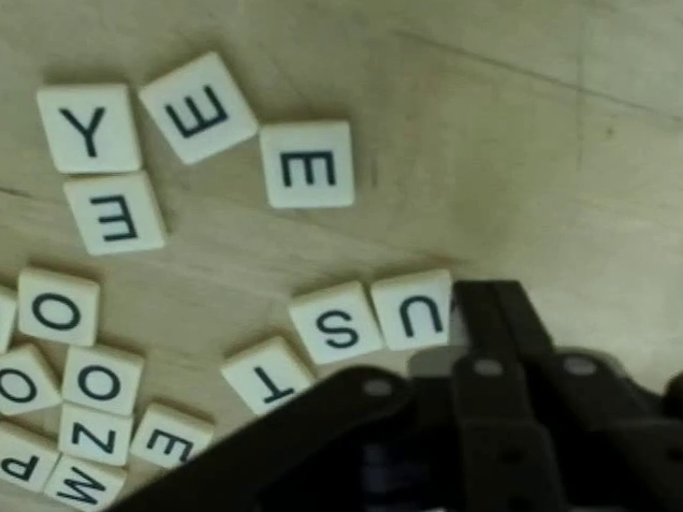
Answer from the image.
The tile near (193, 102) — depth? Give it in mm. Close to 160 mm.
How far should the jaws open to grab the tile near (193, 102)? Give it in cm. Approximately 1.9 cm.
